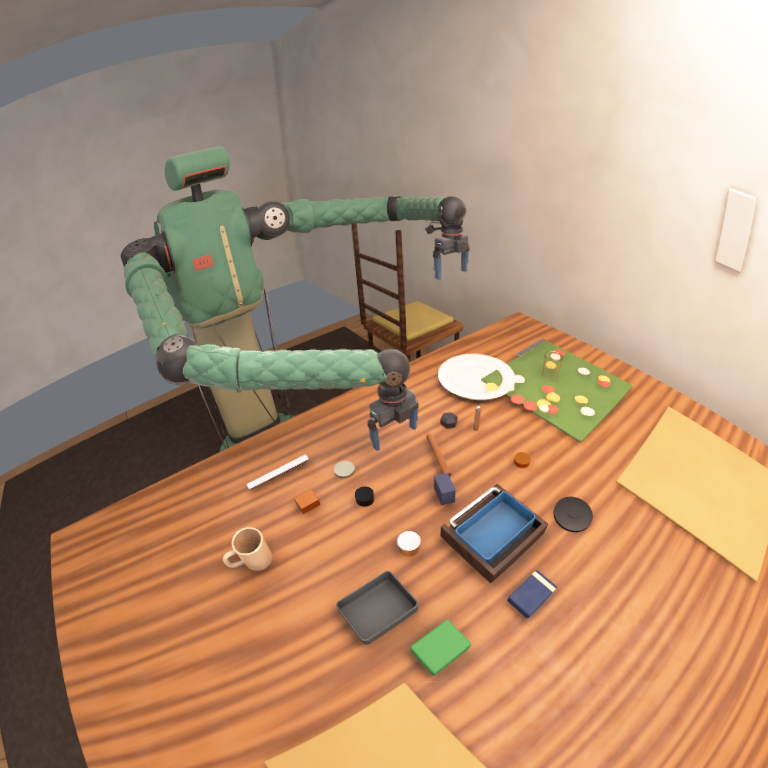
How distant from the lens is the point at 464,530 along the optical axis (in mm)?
772

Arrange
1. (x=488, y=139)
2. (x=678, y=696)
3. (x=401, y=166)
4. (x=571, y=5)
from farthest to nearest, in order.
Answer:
(x=401, y=166), (x=488, y=139), (x=571, y=5), (x=678, y=696)

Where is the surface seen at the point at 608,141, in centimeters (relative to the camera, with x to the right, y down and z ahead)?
(93.1, -100.6, 115.7)

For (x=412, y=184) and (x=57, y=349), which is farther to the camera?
(x=57, y=349)

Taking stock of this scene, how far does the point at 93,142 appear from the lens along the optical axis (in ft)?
7.343

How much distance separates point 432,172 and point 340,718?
2.480m

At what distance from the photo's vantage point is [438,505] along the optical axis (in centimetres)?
85.4

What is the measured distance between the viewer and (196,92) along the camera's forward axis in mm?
2577

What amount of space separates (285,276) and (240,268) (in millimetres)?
3159

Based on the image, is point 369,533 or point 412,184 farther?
point 412,184

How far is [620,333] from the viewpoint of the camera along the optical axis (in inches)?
60.04

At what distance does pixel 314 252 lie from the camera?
3.845 meters

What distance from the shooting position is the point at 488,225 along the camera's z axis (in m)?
1.918

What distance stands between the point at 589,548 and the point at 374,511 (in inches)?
19.96

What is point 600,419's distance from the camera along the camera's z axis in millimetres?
1019

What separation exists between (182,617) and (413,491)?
0.617 meters

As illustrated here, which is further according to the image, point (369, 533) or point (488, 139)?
point (488, 139)

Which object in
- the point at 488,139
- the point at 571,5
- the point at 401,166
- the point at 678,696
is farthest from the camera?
the point at 401,166

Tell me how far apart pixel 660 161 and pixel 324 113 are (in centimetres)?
267.1

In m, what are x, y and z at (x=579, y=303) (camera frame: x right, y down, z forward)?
(0.953, -0.392, 1.657)

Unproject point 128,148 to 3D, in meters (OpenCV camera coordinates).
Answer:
(-2.373, -2.187, 2.486)

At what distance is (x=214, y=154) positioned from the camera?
986 millimetres

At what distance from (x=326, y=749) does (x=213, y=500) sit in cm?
66.1
